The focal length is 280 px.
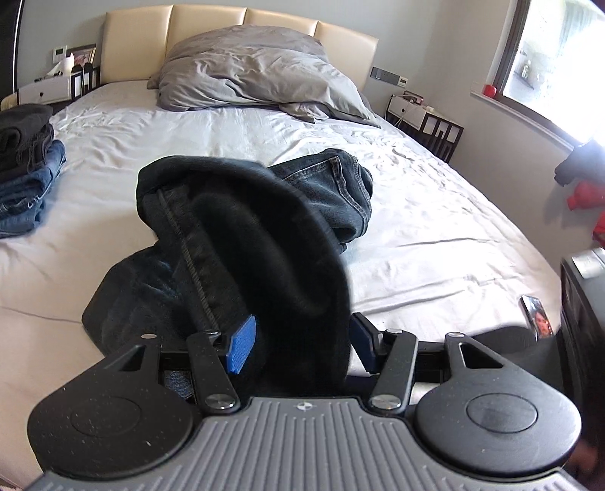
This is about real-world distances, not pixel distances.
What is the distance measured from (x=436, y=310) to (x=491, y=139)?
1.753m

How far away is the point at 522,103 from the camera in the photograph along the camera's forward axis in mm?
1267

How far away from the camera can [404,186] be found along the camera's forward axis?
2.339 feet

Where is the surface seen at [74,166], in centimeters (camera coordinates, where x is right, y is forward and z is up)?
(-52.4, 46.4, 19.6)

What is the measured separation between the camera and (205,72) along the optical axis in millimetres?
885

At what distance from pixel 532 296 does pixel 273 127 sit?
0.902 meters

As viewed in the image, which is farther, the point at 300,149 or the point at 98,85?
the point at 98,85

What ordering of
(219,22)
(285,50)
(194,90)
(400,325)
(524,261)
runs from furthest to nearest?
(219,22), (285,50), (194,90), (524,261), (400,325)

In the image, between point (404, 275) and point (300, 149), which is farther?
point (300, 149)

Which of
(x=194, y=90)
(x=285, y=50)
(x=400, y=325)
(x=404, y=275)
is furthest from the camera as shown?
(x=285, y=50)

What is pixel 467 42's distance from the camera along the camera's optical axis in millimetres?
1439

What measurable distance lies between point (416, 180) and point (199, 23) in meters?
1.554

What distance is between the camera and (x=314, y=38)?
131.7cm

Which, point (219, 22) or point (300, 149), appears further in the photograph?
point (219, 22)

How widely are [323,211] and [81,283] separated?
0.327 meters

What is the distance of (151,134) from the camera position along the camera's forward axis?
66.2cm

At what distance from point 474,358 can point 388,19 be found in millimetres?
2285

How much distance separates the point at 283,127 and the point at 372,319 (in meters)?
0.763

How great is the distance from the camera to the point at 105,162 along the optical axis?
497mm

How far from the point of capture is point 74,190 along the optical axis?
0.404 meters

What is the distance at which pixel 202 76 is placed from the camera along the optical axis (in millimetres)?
873

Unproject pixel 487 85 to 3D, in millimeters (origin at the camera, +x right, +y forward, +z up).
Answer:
(1312, 1428, 1190)

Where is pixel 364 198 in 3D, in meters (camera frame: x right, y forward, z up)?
(0.091, 0.411, 0.080)
